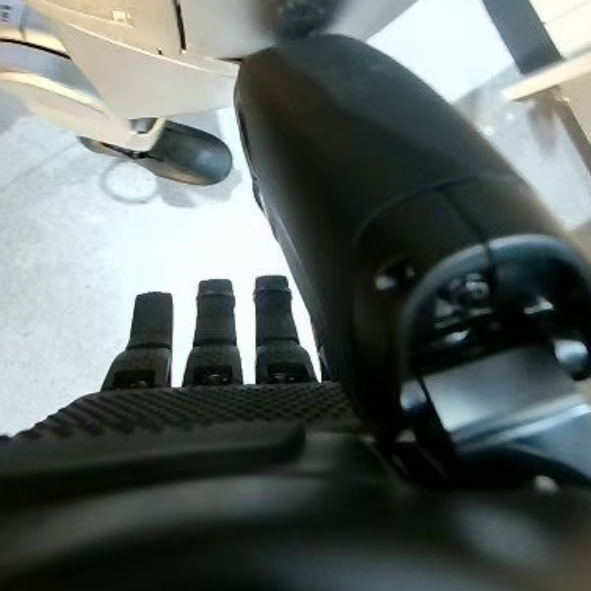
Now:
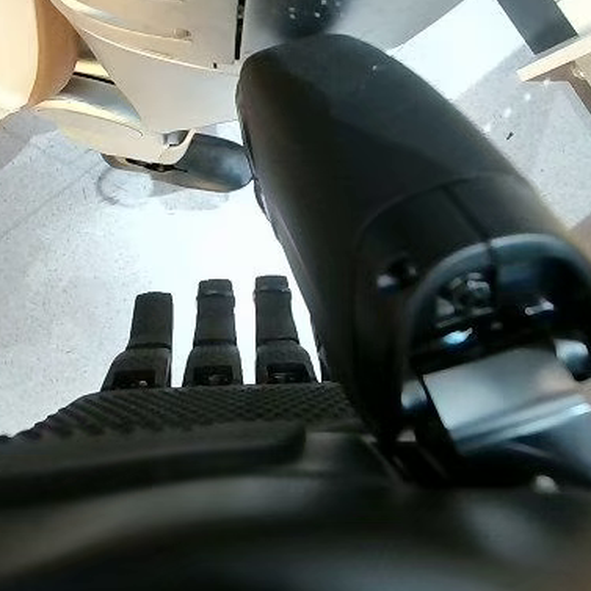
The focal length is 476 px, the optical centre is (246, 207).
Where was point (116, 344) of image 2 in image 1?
[77, 330]
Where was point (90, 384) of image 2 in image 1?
[45, 369]
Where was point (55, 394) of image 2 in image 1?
[9, 376]
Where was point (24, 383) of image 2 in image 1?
out of view
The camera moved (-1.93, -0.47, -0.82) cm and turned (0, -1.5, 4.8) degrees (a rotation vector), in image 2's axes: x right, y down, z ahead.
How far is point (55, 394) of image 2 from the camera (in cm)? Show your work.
Match in image 1: (9, 376)
Lens distortion: small
Corrected for the turn = (9, 376) rotated by (0, 1.5, -4.8) degrees = (39, 392)
Parallax in x = 39 - 55 = -16 px
Pixels from centre = 39 - 246 = -207 px
Depth = (focal length * move right - pixels from centre * move ahead) / parallax = (476 * (-1.93) - (-207) * (-0.82)) / (-16) = (-918.68 - 169.74) / (-16) = -1088.42 / (-16) = 68.0 cm
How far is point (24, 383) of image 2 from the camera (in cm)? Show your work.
Match in image 1: out of view, so can't triangulate
Depth by eye ≈ 67.7 cm
